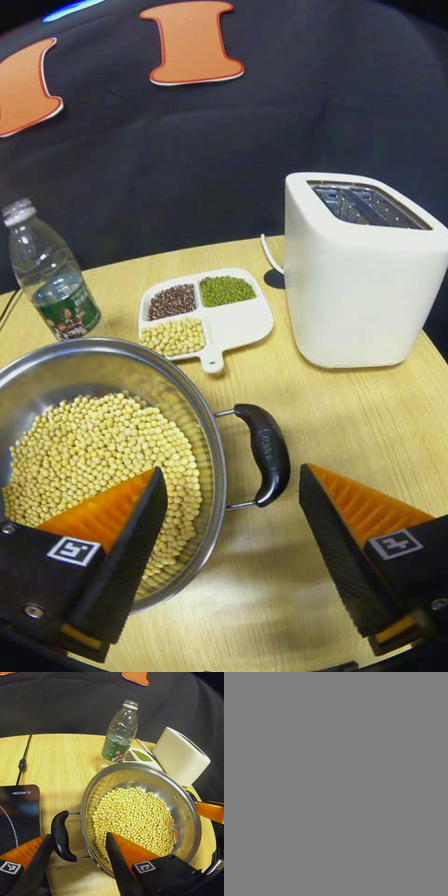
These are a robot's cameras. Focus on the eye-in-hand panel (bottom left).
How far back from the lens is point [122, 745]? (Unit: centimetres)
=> 25.6 centimetres.
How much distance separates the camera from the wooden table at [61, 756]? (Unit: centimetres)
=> 32.6 centimetres.
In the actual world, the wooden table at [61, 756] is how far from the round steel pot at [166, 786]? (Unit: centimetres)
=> 31.1 centimetres.
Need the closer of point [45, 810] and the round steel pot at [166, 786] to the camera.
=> Point [45, 810].
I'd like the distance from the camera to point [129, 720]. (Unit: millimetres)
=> 217 millimetres.
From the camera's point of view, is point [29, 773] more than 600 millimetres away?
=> No.
